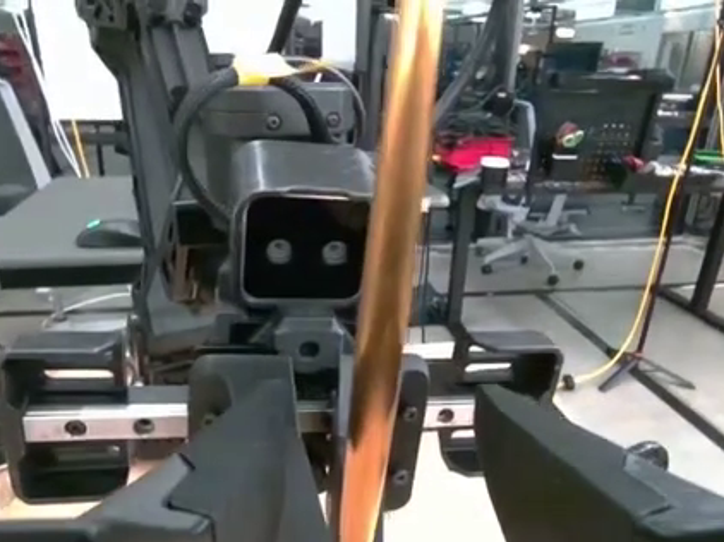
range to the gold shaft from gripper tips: 2.5 inches.
